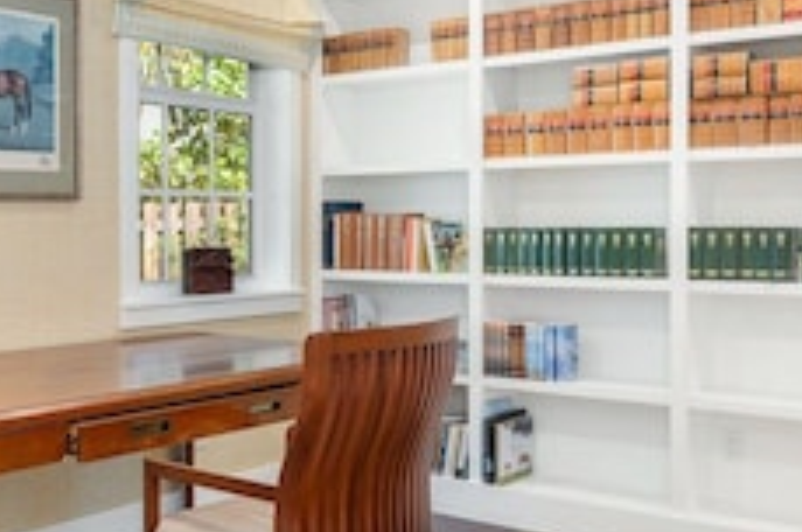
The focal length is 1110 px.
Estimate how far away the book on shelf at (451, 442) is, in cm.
430.5
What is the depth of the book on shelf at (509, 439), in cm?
423.6
